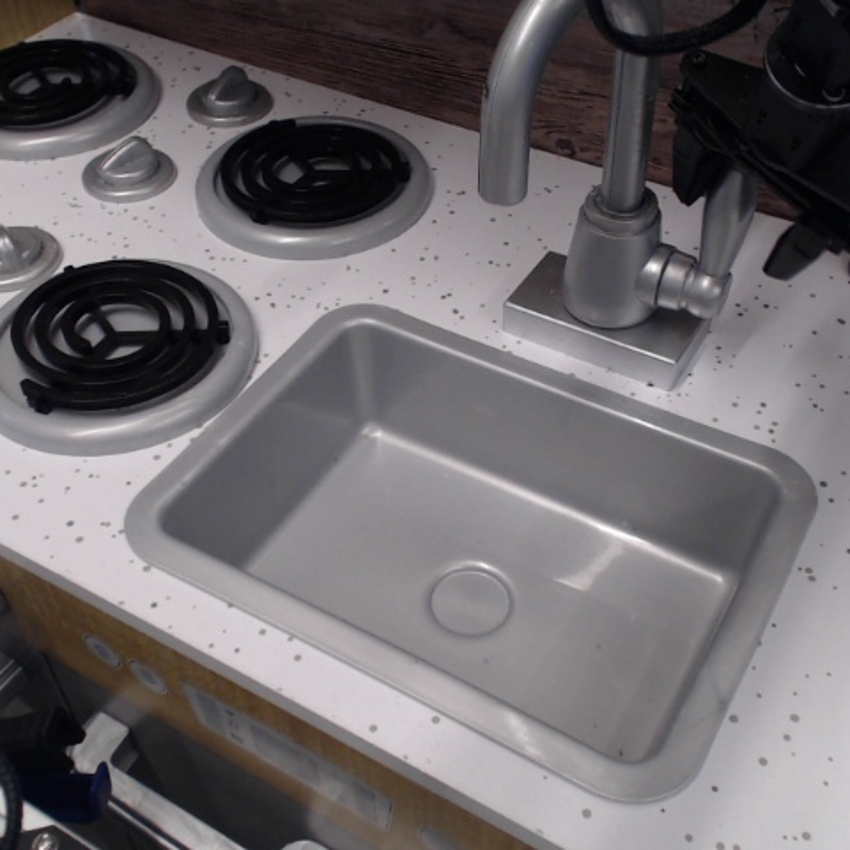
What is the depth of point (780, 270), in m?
0.451
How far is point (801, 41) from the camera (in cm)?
35.4
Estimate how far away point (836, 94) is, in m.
0.359
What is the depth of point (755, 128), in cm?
40.1
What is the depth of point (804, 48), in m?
0.354
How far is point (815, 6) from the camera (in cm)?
33.9
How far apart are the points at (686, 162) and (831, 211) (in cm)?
6.5
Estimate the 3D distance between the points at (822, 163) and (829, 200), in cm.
1.5
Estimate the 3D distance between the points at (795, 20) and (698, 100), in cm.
7.6
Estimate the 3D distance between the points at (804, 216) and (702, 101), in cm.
6.1
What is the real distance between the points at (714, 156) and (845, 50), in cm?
11.5
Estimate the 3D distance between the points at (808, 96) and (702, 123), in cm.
7.0
